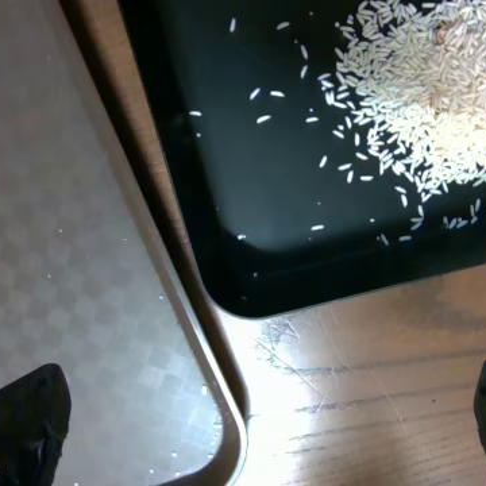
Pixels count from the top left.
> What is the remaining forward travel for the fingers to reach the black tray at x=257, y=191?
Approx. 15.3 cm
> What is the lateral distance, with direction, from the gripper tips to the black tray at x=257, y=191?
0.4 cm left
